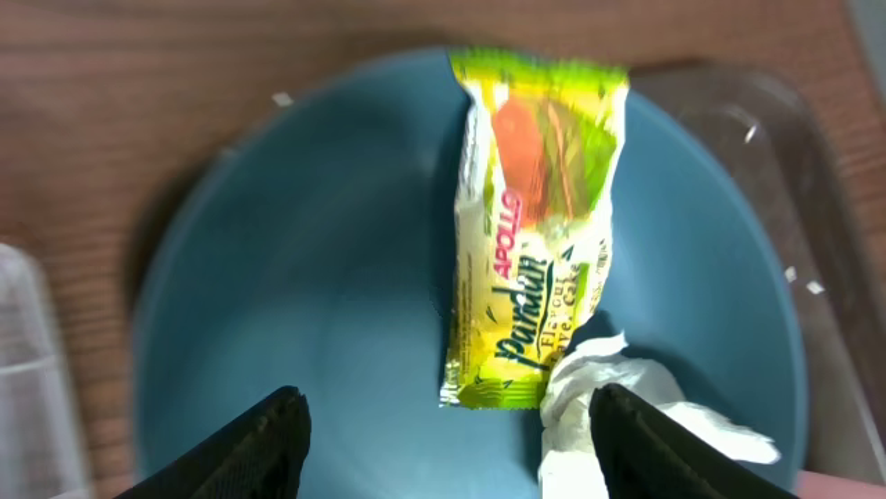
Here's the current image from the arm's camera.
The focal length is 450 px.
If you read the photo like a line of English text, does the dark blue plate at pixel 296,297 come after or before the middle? before
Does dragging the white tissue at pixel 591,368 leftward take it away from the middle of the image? no
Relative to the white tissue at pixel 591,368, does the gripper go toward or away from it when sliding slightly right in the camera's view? toward
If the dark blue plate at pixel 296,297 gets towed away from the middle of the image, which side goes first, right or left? left
